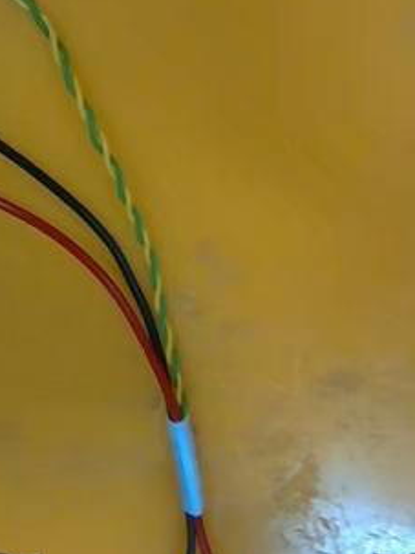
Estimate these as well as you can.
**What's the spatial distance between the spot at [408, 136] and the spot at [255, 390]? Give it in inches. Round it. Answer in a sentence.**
The actual distance between the spot at [408, 136] and the spot at [255, 390] is close to 2 in.

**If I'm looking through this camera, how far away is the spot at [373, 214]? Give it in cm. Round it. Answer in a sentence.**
In this image, the depth of the spot at [373, 214] is roughly 13 cm.

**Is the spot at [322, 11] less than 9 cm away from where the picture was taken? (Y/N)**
N.

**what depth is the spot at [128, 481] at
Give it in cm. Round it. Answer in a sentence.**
From the viewpoint of this photo, the spot at [128, 481] is 16 cm away.

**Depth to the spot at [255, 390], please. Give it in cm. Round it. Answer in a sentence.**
The spot at [255, 390] appears at a camera distance of 15 cm.

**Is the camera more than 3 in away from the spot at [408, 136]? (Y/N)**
Y.

